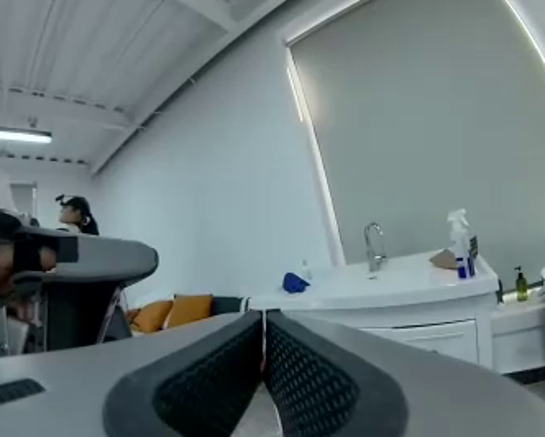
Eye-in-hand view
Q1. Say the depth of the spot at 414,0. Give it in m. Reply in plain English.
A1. From where the picture was taken, the spot at 414,0 is about 1.171 m away.

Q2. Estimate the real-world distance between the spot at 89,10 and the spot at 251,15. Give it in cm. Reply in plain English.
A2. Taking depth into account, the spot at 89,10 and the spot at 251,15 are 129.6 cm apart.

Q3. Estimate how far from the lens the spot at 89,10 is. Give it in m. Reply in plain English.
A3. The camera is separated from the spot at 89,10 by 1.203 m.

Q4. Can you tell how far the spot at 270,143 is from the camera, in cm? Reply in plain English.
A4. The range from the camera to the spot at 270,143 is 172.0 cm.

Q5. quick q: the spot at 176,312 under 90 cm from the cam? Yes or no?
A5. No.

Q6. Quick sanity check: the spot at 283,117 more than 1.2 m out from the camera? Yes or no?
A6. Yes.

